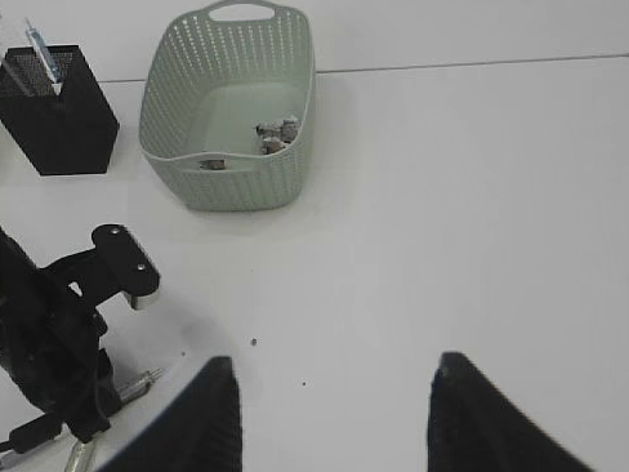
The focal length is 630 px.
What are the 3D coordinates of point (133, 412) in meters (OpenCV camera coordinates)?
(-0.147, 0.143, 0.522)

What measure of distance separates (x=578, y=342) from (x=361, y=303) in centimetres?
18.0

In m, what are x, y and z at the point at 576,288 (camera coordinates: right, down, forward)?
(0.224, 0.045, 0.535)

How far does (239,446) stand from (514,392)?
42.3cm

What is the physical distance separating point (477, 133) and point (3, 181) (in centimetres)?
49.9

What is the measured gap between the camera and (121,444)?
50.8cm

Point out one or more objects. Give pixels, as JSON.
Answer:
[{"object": "black mesh pen holder", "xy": [50, 110]}]

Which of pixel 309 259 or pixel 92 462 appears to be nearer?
pixel 92 462

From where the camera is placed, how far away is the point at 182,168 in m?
0.568

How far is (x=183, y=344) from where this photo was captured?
550 millimetres

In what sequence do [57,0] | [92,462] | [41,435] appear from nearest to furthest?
[41,435] < [92,462] < [57,0]

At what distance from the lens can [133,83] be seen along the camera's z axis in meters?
0.749

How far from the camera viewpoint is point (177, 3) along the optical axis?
825 mm

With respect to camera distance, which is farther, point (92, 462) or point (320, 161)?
point (320, 161)

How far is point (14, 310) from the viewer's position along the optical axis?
0.394 metres

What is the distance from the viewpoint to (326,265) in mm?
578

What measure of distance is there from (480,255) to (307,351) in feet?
0.580

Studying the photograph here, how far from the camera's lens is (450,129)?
65.3cm
